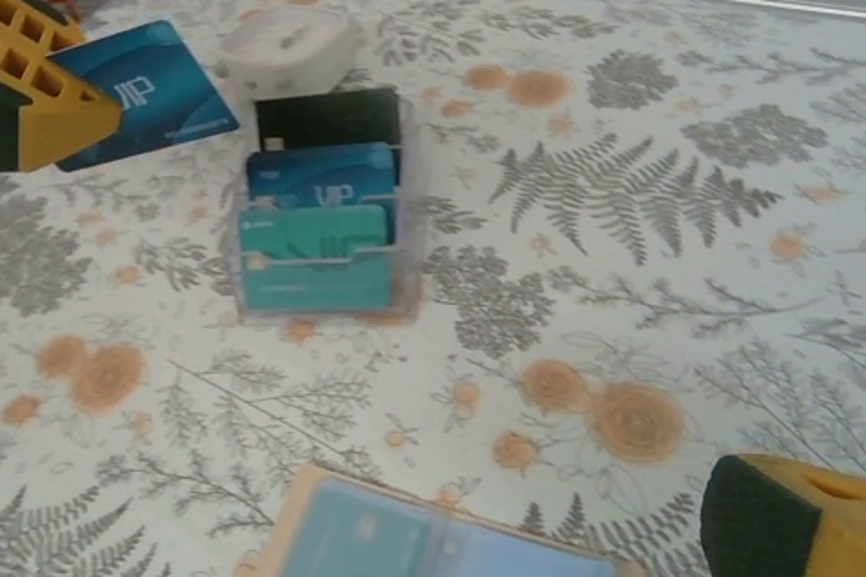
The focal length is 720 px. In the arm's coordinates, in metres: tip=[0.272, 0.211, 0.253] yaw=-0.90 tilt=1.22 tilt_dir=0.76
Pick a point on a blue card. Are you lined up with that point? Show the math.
Blue card: at (151, 98)
Going straight down, the gripper lands: below the image
Gap right in the image ~ -0.086 m
Gap up in the image ~ 0.177 m
Image right, in the arm's axes = (cos(yaw), sin(yaw)) = (cos(-0.90), sin(-0.90)) = (0.622, -0.783)
Image up, in the arm's axes = (-sin(yaw), cos(yaw)) = (0.783, 0.622)
Move = gap right * image right + gap up * image up = -0.086 * (0.622, -0.783) + 0.177 * (0.783, 0.622) = (0.085, 0.177) m
Goal = tip + move = (0.272, 0.211) + (0.085, 0.177) = (0.357, 0.388) m
Length of the move = sqrt(0.085**2 + 0.177**2) = 0.196 m
Lined up (within 0.02 m)? 0.196 >= 0.02, so no
